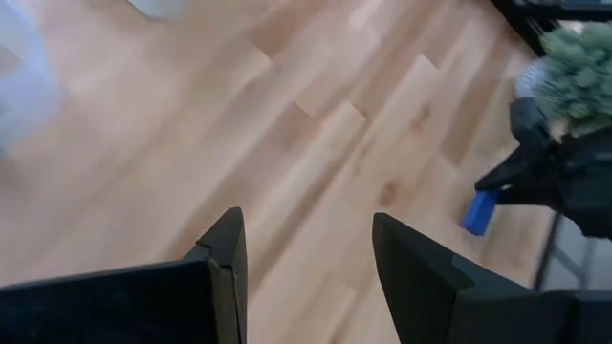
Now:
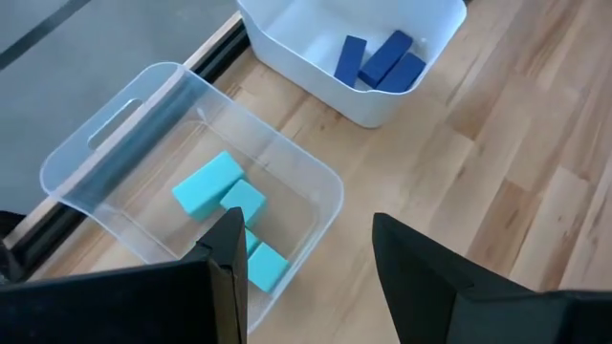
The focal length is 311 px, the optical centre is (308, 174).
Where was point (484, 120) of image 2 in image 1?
[286, 42]
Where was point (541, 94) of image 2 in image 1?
[348, 31]
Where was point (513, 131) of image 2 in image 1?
[312, 58]
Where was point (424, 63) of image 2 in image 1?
out of view
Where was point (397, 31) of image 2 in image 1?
out of view
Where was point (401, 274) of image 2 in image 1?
on the gripper
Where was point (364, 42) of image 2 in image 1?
out of view
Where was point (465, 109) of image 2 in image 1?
[270, 26]
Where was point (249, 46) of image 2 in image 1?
out of view
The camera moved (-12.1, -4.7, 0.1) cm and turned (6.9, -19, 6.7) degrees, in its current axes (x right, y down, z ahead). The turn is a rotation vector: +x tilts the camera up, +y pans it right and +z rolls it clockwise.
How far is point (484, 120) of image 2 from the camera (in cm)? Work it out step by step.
In image 1: (286, 42)
Lens distortion: small
Without the rotation = (286, 42) rotated by (-6.9, 19, -6.7) degrees = (377, 79)
Disparity in x = 377 - 484 = -107 px
Pixels from centre = 377 - 308 = 69 px
Depth = (focal length × move right - pixels from centre × move ahead) / disparity = (311 × (-12.1) - 69 × 0.1) / (-107) = (-3763.1 - 6.9) / (-107) = -3770 / (-107) = 35.2 cm
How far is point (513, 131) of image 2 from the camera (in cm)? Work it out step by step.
In image 1: (312, 58)
Lens distortion: small
Without the rotation = (312, 58) rotated by (-6.9, 19, -6.7) degrees = (405, 88)
Disparity in x = 405 - 513 = -108 px
Pixels from centre = 405 - 308 = 97 px
Depth = (focal length × move right - pixels from centre × move ahead) / disparity = (311 × (-12.1) - 97 × 0.1) / (-108) = (-3763.1 - 9.7) / (-108) = -3772.8 / (-108) = 34.9 cm
